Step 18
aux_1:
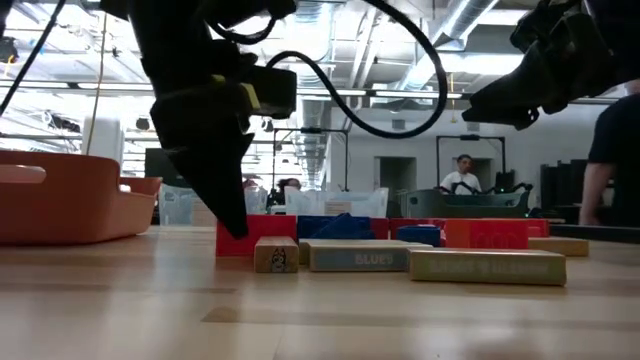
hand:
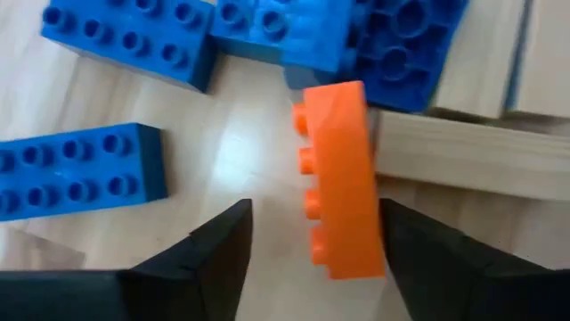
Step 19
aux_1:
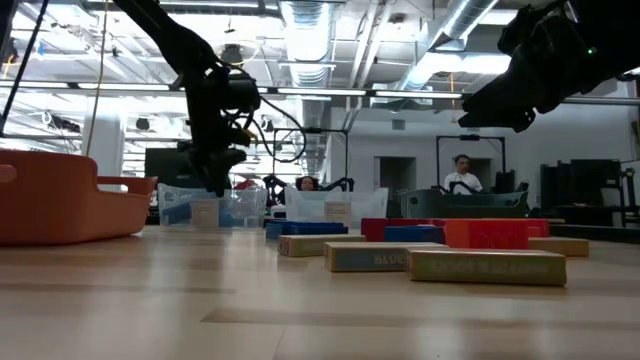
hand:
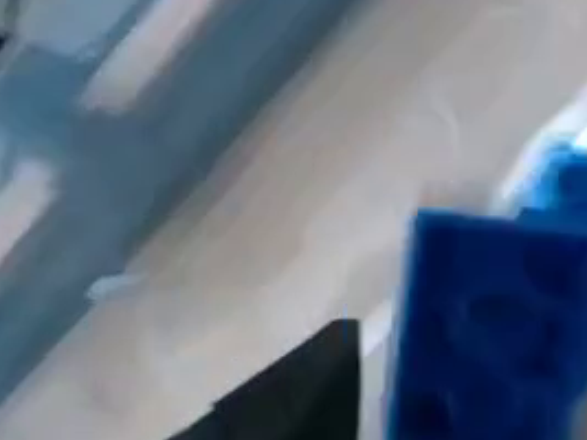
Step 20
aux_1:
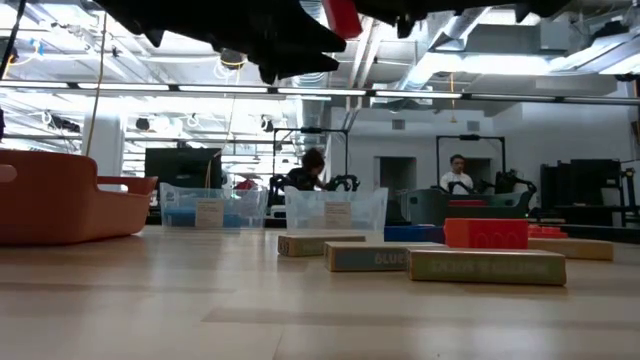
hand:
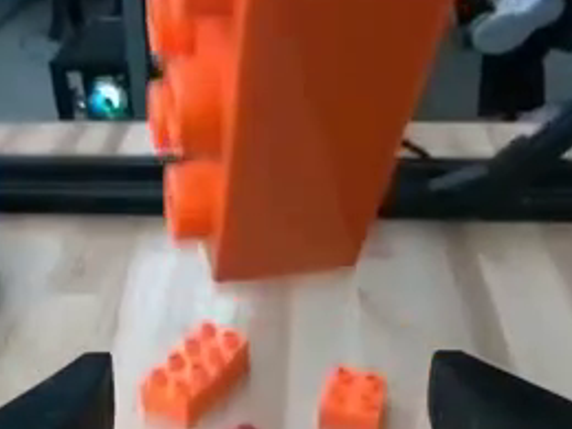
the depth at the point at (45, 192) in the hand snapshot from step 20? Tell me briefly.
Roughly 575 millimetres from the viewpoint.

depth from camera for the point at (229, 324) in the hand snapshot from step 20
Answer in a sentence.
It's roughly 458 millimetres from the lens.

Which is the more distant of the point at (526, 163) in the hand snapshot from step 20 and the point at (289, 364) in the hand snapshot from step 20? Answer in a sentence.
The point at (526, 163) in the hand snapshot from step 20 is more distant.

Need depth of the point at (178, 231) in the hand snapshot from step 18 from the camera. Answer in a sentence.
I'd say 128 millimetres.

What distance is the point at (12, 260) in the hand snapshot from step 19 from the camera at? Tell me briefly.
Estimated at 197 millimetres.

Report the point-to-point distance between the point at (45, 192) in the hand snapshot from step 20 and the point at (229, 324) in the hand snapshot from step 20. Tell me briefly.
Around 220 millimetres, point to point.

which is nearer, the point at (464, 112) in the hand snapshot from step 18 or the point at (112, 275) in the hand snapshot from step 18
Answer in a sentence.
That would be the point at (112, 275) in the hand snapshot from step 18.

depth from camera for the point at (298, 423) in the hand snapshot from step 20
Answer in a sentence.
That's 385 millimetres.

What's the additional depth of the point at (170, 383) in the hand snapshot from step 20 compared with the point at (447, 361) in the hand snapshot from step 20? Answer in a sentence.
I'd say 277 millimetres.

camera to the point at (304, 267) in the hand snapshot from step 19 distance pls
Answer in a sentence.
Its depth is about 191 millimetres.

